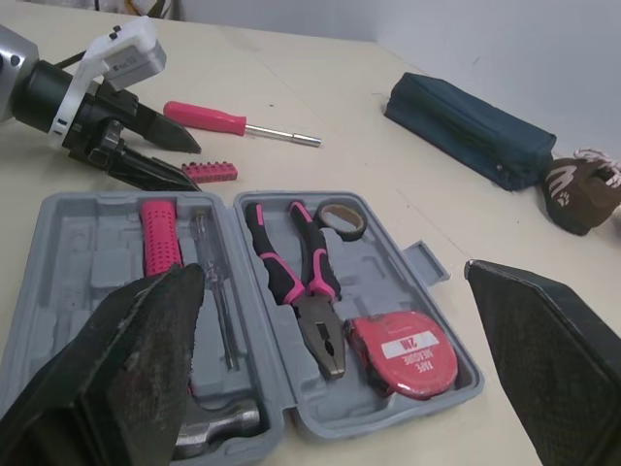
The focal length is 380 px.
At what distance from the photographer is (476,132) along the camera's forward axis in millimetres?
500

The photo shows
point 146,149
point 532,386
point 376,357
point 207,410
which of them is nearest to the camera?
point 532,386

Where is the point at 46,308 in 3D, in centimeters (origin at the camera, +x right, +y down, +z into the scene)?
(-14.1, 4.0, 19.7)

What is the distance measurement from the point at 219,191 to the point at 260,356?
0.542 feet

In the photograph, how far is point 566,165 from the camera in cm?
48.1

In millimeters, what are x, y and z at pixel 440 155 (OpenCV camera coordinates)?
(173, -105, 516)

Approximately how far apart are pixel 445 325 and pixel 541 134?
43.7cm

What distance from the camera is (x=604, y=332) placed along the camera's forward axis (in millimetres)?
61

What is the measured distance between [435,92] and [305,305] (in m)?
0.415

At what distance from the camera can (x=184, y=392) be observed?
0.081 m

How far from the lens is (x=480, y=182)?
0.487 meters

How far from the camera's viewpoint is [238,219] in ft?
0.913

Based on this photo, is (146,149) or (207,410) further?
(146,149)

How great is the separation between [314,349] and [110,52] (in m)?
0.232

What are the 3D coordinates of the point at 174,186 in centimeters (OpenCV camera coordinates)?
(-10.8, -3.6, 29.4)

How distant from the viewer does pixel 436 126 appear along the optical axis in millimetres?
534

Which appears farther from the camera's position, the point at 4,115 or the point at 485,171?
the point at 485,171

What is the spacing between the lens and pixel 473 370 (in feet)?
0.744

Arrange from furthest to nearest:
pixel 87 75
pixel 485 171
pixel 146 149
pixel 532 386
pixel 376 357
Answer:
pixel 485 171, pixel 146 149, pixel 87 75, pixel 376 357, pixel 532 386

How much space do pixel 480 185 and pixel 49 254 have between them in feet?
1.484

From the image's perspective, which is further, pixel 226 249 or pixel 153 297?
pixel 226 249

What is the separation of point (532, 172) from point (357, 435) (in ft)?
1.402

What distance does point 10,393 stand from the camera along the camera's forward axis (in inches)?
6.24
